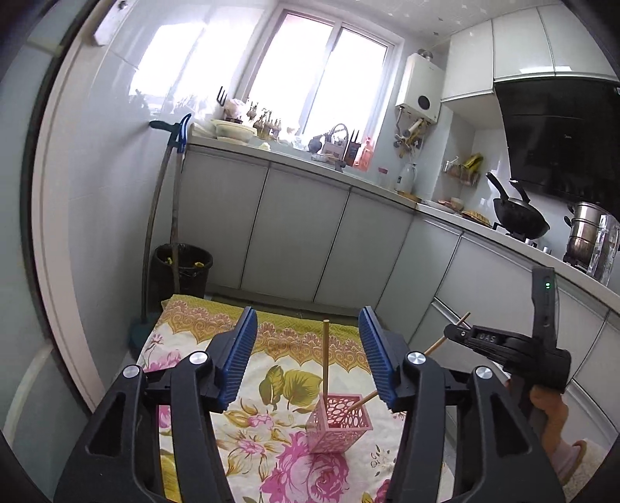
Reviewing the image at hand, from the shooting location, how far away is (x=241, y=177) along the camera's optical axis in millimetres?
1006

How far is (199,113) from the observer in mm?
912

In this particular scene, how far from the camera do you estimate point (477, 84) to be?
892mm

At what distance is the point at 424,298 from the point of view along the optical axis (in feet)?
3.375

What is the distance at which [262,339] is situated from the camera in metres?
0.551

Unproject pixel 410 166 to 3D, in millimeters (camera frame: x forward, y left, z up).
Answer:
(1587, -745, 647)

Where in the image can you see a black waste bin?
(182,271)

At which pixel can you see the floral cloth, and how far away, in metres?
[271, 387], 0.424 metres

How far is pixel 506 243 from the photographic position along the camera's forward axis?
62.8 cm

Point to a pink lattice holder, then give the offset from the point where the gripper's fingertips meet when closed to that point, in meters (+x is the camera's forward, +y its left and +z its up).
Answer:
(338, 421), offset (0.237, -0.054, -0.285)

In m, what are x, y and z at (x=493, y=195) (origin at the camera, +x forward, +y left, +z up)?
(1.207, -1.220, 0.381)

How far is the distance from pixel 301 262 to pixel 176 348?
83.9cm

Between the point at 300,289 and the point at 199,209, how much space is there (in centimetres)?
65.4

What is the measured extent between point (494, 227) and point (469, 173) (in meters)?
0.651

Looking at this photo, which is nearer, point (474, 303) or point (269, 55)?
point (474, 303)

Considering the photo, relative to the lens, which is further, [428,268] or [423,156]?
[423,156]

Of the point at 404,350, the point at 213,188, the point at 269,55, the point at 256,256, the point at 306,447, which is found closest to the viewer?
the point at 404,350

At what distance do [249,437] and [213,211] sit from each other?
94.8 centimetres

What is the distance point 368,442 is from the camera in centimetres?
34.0

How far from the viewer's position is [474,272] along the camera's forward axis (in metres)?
0.772
